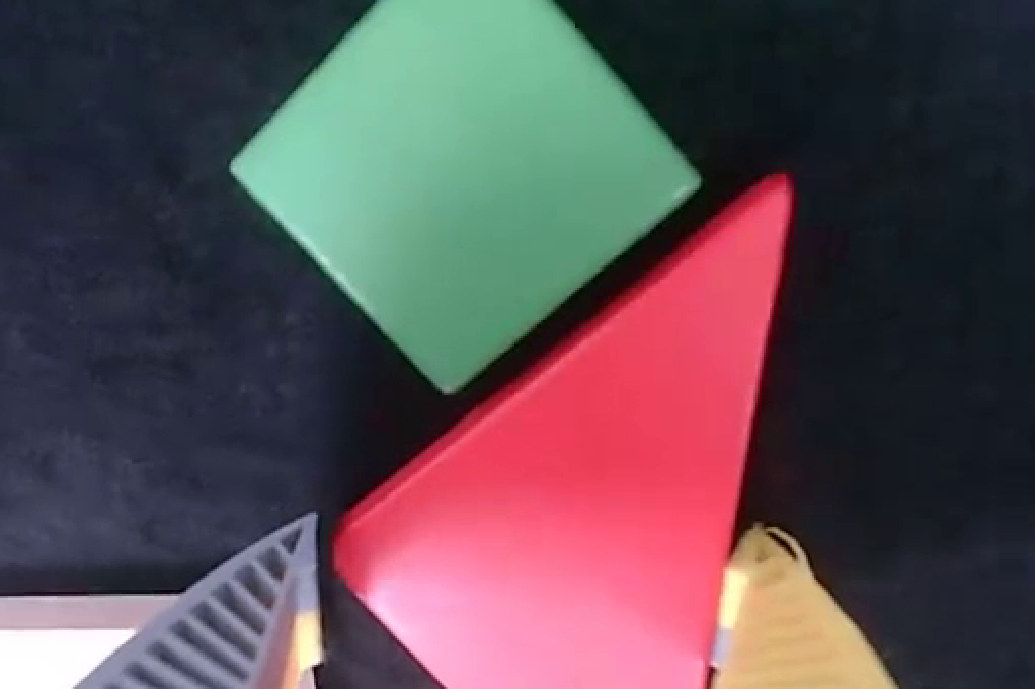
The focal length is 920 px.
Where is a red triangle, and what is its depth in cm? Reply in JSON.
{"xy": [576, 580], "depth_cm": 11.2}
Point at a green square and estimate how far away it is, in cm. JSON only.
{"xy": [464, 175], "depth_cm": 9.6}
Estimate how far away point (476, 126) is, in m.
0.094
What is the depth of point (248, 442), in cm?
12.1
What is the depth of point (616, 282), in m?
0.107
